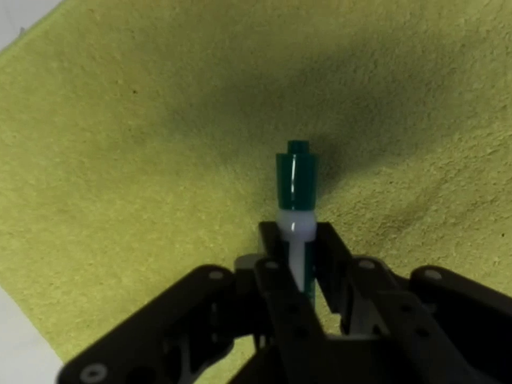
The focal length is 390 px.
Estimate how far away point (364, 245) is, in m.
0.204
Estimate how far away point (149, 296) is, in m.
0.226
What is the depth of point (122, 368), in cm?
8.3
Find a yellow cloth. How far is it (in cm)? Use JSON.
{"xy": [89, 158], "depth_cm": 20.5}
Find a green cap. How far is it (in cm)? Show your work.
Location: (296, 163)
Endpoints: (296, 140), (296, 209)
Size in the image = 209 - 140 = 69 px
Real size: about 3.0 cm
Distance from the camera = focal length * real size / size in the image = 390 * 3.0 / 69 = 17.0 cm
